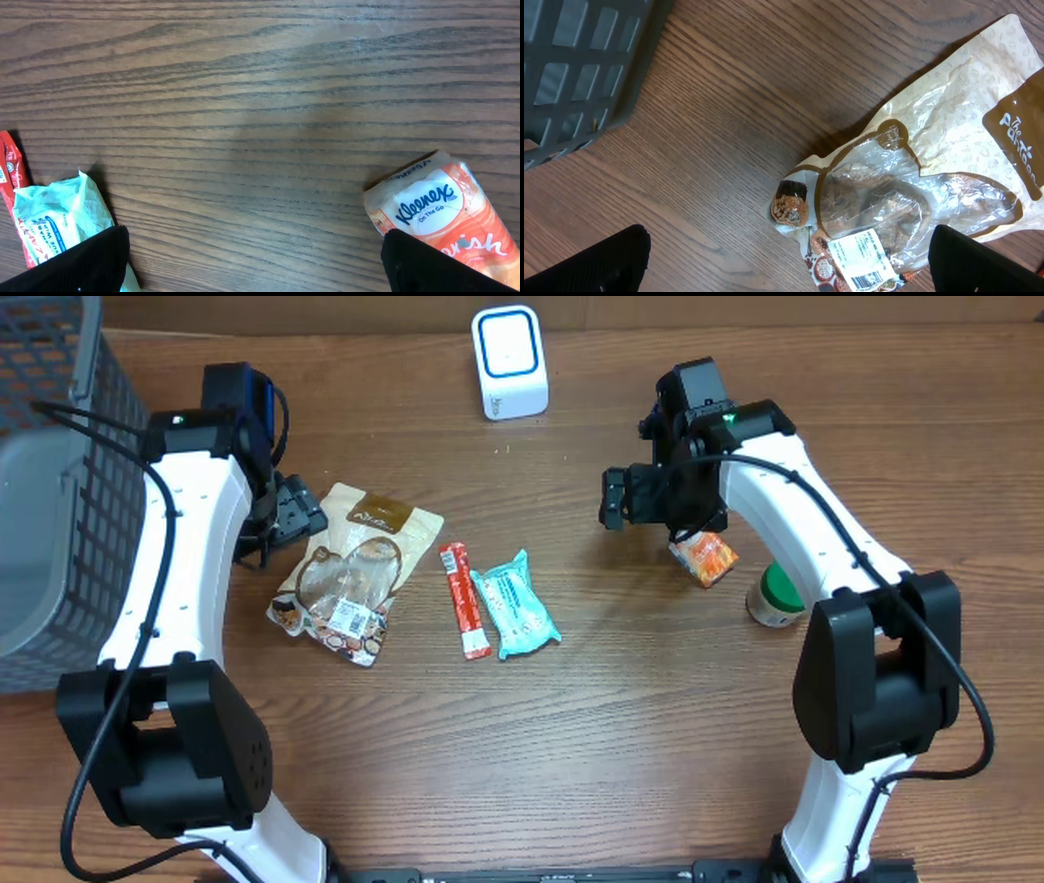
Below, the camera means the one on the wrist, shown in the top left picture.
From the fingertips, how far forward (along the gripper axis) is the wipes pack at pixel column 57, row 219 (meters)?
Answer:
Estimated 0.075 meters.
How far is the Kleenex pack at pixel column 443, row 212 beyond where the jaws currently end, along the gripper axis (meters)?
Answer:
Roughly 0.030 meters ahead of the tips.
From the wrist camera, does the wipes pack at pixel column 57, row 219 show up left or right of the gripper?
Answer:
I'm going with left.
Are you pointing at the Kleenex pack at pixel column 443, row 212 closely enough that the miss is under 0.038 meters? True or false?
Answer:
False.
